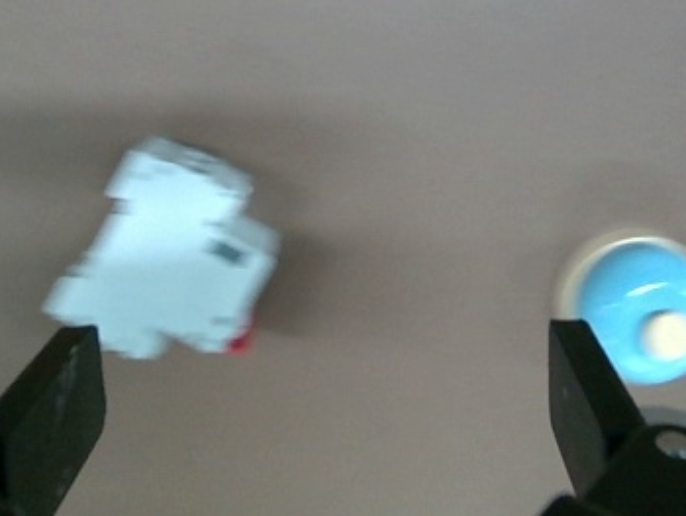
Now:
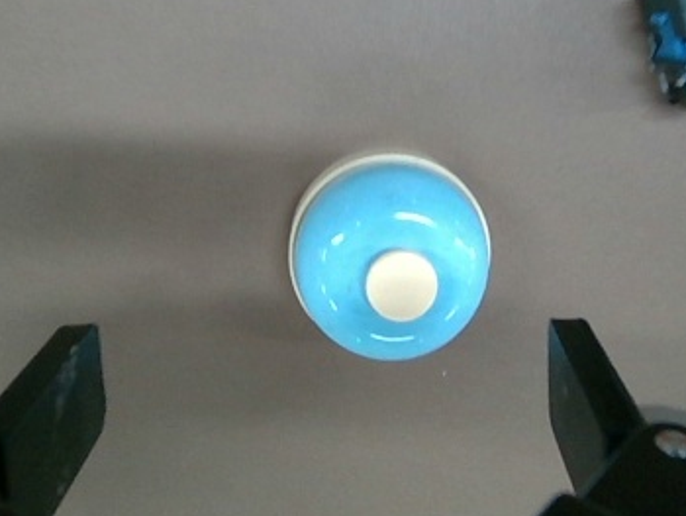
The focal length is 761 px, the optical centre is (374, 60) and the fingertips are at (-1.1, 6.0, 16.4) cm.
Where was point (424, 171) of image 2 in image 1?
[662, 249]
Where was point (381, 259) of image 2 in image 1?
[651, 319]
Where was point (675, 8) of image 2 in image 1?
out of view
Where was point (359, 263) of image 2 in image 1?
[633, 321]
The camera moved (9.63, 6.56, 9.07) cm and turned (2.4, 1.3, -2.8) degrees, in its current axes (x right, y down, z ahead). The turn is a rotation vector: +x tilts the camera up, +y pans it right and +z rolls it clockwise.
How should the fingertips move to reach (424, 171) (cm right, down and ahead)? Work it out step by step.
Match in image 1: (662, 249)
Lens distortion: small
Corrected for the turn = (662, 249) rotated by (-2.4, -1.3, 2.8) degrees = (635, 295)
Parallax in x = 635 - 424 = 211 px
Pixels from centre = 635 - 374 = 261 px
Depth = (focal length × move right - pixels from centre × move ahead) / parallax = (761 × 9.63 - 261 × 9.07) / 211 = (7328.43 - 2367.27) / 211 = 4961.16 / 211 = 23.5 cm
Right of the camera = (x - centre x) × depth / focal length = (424 - 374) × 23.5 / 761 = 1.5 cm
Down from the camera = (y - centre y) × depth / focal length = (171 - 60) × 23.5 / 761 = 3.4 cm
Offset = (right, down, depth) - fingertips = (1.5, 3.4, 23.5) - (-1.1, 6.0, 16.4) = (2.6, -2.6, 7.1) cm
If I closed now, would that point be between the fingertips? no
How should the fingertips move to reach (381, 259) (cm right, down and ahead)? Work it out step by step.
Match in image 1: (651, 319)
Lens distortion: small
Corrected for the turn = (651, 319) rotated by (-2.4, -1.3, 2.8) degrees = (622, 366)
Parallax in x = 622 - 381 = 241 px
Pixels from centre = 622 - 374 = 248 px
Depth = (focal length × move right - pixels from centre × move ahead) / parallax = (761 × 9.63 - 248 × 9.07) / 241 = (7328.43 - 2249.36) / 241 = 5079.07 / 241 = 21.1 cm
Right of the camera = (x - centre x) × depth / focal length = (381 - 374) × 21.1 / 761 = 0.2 cm
Down from the camera = (y - centre y) × depth / focal length = (259 - 60) × 21.1 / 761 = 5.5 cm
Offset = (right, down, depth) - fingertips = (0.2, 5.5, 21.1) - (-1.1, 6.0, 16.4) = (1.3, -0.5, 4.7) cm
If I closed now, would that point be between the fingertips? no
